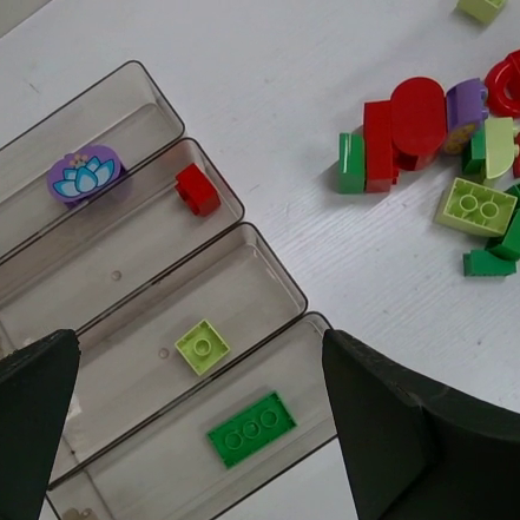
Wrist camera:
[request] Which way should a wrist camera swing, left or right, to re-center its view from the purple round-backed plastic brick at (86, 152) to the dark green lego at (267, 419)?
[A] right [B] left
[reply] A
[request] A point further along the ray from the dark green lego at (267, 419) past the purple lego at (466, 111) lies on which side of the purple lego at (466, 111), left or right?
[A] left [B] right
[reply] B
[request] If this image were rotated 180 degrees, which side of the gripper would the purple round-backed plastic brick at (86, 152) be on, right or left?
[A] right [B] left
[reply] A
[request] Where would the purple lego at (466, 111) land, top or bottom, once the image is given a quarter-turn clockwise?
[A] top [B] bottom
[reply] B
[request] Counting pixel rows from the top of the image, which of the purple round-backed plastic brick at (86, 152) or the dark green lego at (267, 419) has the lower row index?
[A] the dark green lego [B] the purple round-backed plastic brick
[reply] B
